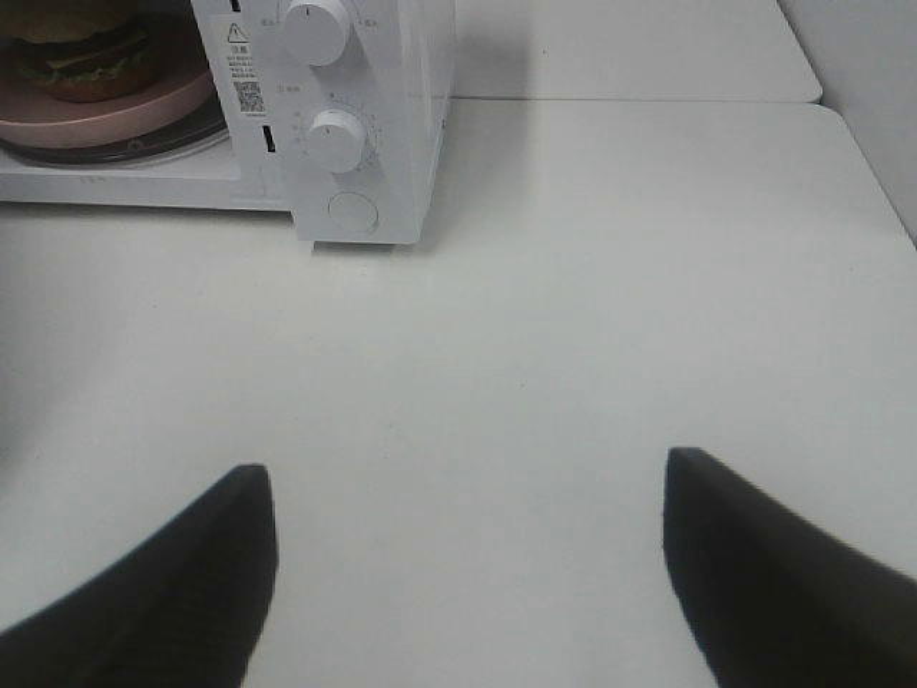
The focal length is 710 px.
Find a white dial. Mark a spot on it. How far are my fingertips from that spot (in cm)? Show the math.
Where the fingertips would meet: at (460, 504), depth ≈ 12.0 cm
White dial: at (317, 25), depth ≈ 39.8 cm
Ahead = object depth − fingertip depth = 39.8 − 12.0 = 27.8 cm
Right of the fingertips ≈ -7.8 cm
Down from the fingertips ≈ -19.3 cm
Straight-line distance = √(ahead² + right² + down²) = √(27.8² + (-7.8)² + (-19.3)²) = 34.7 cm
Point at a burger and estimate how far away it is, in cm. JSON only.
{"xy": [83, 50], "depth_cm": 52.8}
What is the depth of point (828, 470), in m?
0.409
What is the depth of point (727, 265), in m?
0.529
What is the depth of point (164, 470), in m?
0.421
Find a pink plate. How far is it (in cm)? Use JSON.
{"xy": [36, 121], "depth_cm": 53.5}
